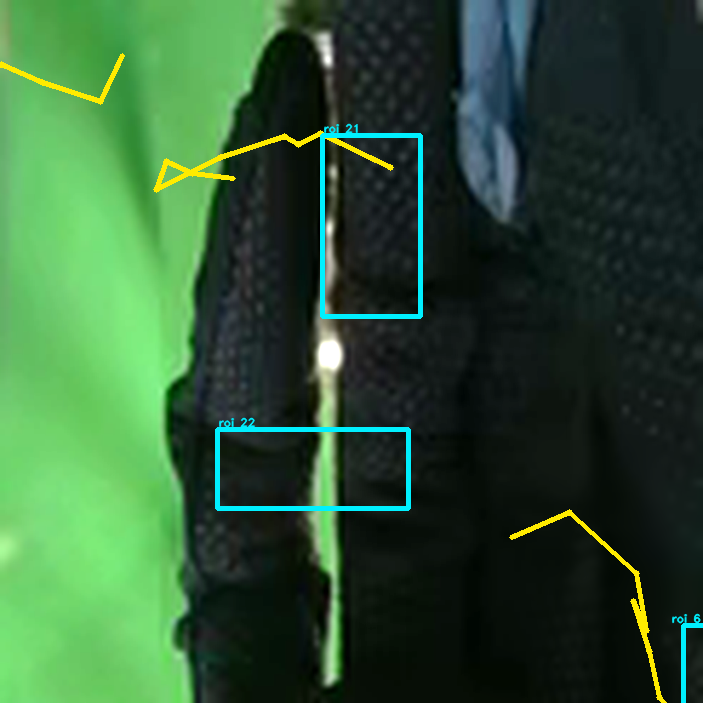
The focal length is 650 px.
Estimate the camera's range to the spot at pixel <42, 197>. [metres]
Roughly 1.15 m.
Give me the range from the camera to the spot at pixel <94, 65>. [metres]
About 1.18 m from the camera.
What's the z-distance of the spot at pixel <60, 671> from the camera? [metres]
It's about 1.24 m away.
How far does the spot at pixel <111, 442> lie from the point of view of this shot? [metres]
Its depth is about 1.25 m.
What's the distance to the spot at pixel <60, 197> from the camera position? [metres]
I'd say 1.16 m.
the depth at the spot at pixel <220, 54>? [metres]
That's 1.31 m.
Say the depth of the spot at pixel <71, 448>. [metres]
I'd say 1.21 m.
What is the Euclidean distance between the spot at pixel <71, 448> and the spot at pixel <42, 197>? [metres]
About 0.25 m apart.
